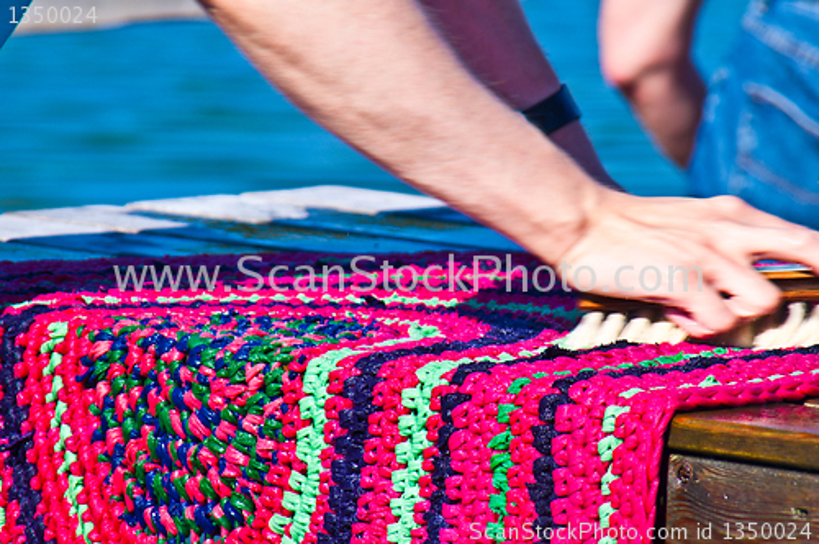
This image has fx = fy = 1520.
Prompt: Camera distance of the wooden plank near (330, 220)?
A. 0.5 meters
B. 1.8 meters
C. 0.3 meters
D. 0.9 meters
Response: B

